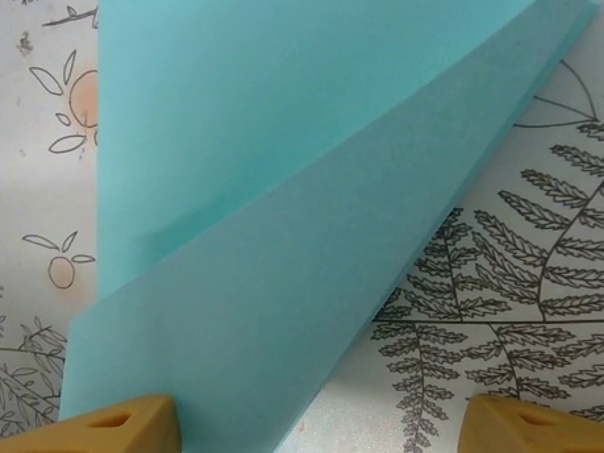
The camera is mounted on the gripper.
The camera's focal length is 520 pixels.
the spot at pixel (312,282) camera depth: 0.088 m
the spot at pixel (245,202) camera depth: 0.096 m
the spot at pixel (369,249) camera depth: 0.086 m
